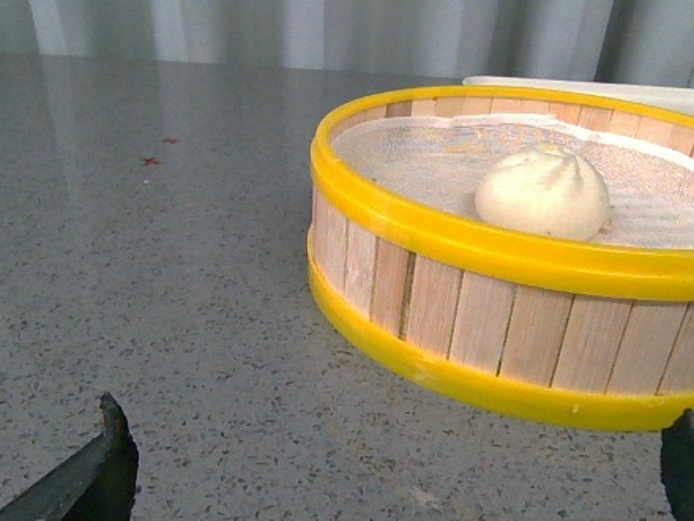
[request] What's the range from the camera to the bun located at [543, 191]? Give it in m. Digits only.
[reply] 0.268
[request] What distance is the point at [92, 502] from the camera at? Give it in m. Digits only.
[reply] 0.079
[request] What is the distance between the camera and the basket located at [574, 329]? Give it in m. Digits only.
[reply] 0.199
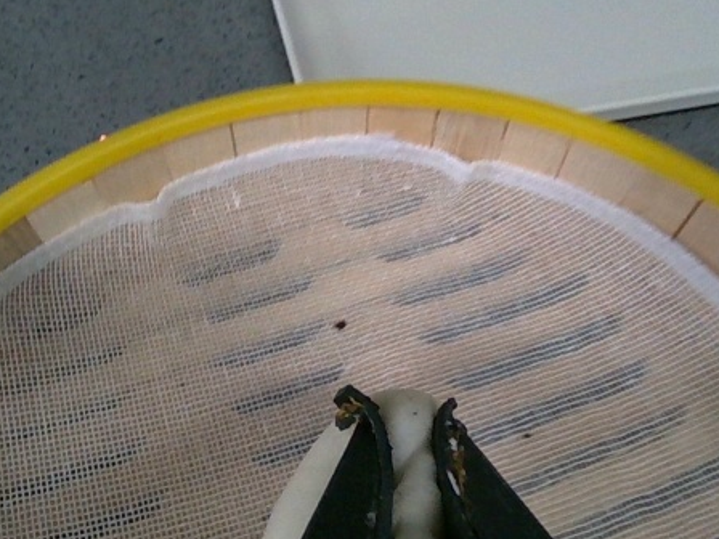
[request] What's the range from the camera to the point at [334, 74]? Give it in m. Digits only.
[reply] 0.259
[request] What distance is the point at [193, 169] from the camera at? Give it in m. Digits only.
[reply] 0.160
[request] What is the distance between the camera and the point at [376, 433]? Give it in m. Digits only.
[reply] 0.089
